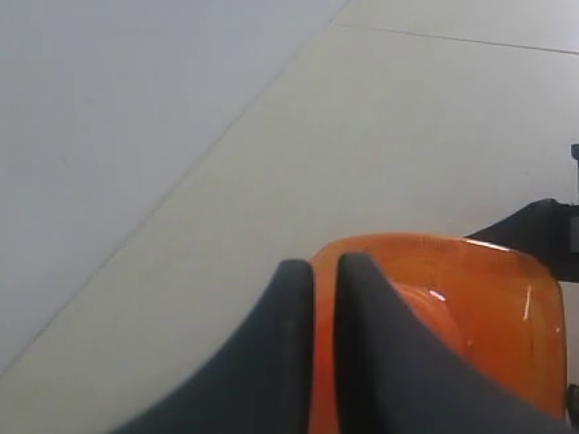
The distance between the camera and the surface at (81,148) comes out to 50.1 cm.
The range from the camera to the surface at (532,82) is 58.4 cm.
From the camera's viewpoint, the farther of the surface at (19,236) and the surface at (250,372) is the surface at (19,236).
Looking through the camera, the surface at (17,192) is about 46.6 cm away.
